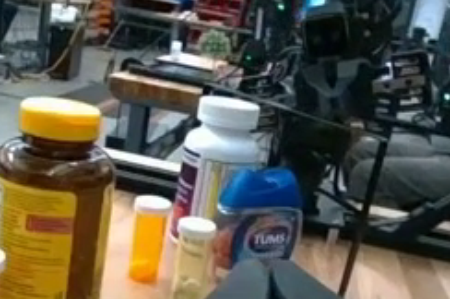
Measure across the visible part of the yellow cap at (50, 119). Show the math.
Physical size ≈ 4.6 cm
Opposite edges: (19, 119), (100, 119)
Apparent size = 100 − 19 = 81 px
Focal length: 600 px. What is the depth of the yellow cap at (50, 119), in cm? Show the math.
Distance from the camera = focal length × physical size ÷ apparent size = 600 × 4.6 ÷ 81 = 34.1 cm
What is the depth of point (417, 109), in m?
0.571
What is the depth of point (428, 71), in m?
0.590
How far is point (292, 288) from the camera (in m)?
0.091
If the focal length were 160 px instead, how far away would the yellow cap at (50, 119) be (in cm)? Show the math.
Distance from the camera = focal length × physical size ÷ apparent size = 160 × 4.6 ÷ 81 = 9.1 cm
